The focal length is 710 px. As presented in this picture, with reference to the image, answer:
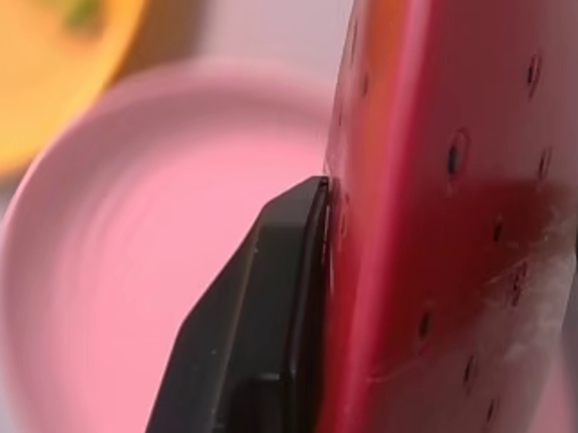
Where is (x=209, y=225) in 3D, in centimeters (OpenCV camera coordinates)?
(-2.5, 0.3, 23.7)

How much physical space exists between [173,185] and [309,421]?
15.9cm

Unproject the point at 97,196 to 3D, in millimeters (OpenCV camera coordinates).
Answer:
(-63, -7, 250)

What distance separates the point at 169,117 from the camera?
22.2 cm

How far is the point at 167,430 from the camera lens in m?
0.080

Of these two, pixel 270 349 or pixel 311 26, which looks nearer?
pixel 270 349

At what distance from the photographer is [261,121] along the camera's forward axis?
0.212 m

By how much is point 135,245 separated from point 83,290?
0.027 meters

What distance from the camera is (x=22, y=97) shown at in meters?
0.254

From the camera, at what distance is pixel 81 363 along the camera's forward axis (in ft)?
0.881

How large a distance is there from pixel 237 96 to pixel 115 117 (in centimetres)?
4.3

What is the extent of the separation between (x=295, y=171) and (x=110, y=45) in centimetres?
6.8

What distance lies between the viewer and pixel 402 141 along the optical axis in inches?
2.87

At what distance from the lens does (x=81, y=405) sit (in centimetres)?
27.1

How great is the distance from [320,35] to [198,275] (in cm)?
9.1

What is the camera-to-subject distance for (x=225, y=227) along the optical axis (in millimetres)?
234

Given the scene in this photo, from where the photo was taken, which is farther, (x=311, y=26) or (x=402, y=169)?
(x=311, y=26)

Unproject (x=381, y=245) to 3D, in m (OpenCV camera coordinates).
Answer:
(0.010, 0.003, 0.076)

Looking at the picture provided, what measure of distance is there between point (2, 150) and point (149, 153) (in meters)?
0.058

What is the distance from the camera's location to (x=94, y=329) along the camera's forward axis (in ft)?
0.873
